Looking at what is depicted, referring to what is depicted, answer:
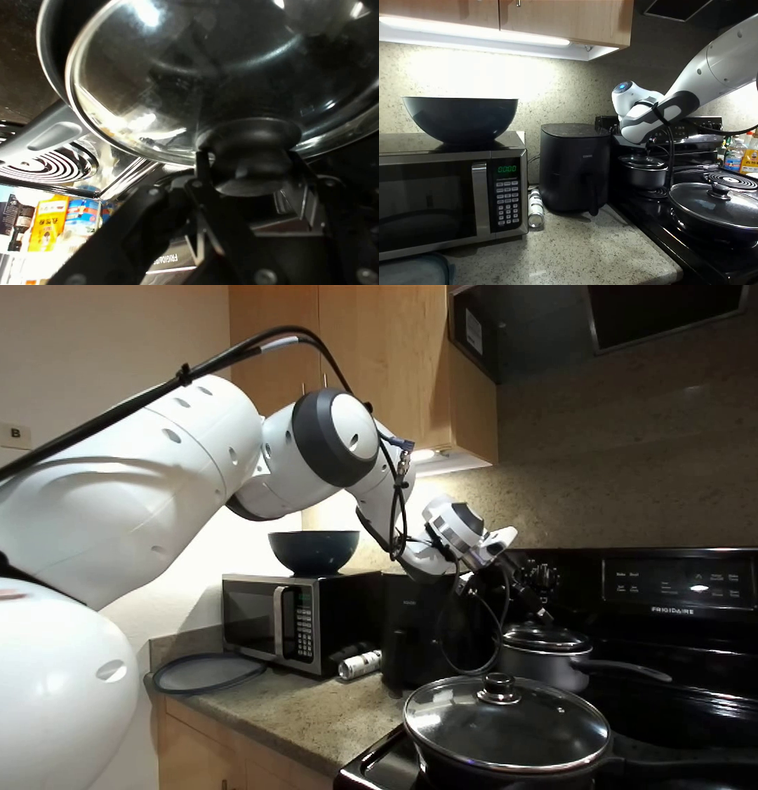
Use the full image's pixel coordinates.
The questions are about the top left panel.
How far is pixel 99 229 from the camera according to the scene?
0.318 ft

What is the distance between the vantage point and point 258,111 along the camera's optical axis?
16.4 centimetres

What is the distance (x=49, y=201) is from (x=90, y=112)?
0.712 m

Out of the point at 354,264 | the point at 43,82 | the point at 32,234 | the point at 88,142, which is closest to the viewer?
the point at 354,264

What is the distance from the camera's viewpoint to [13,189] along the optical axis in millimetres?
723

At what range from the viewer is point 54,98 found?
356 mm

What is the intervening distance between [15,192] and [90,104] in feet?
2.297

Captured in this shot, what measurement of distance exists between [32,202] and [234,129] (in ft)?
2.529

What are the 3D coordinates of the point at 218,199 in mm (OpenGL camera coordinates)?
(11, -21, -107)

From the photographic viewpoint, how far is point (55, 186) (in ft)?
2.107

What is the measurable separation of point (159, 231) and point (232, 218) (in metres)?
0.036

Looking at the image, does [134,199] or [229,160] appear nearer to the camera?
[134,199]

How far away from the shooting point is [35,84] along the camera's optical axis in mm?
331

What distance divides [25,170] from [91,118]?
0.444 meters

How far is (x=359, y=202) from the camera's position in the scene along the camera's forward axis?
0.117 metres

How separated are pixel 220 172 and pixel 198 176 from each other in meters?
0.025

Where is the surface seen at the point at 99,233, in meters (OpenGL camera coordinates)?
(-0.029, -0.030, -0.095)

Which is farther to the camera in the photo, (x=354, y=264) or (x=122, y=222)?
(x=122, y=222)

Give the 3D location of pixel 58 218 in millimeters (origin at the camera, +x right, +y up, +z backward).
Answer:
(-334, -195, -748)

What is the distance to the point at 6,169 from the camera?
534mm

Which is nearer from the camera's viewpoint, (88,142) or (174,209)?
(174,209)

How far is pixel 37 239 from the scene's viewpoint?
76.0 cm

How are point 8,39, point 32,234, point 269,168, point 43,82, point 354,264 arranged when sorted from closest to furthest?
point 354,264, point 269,168, point 8,39, point 43,82, point 32,234
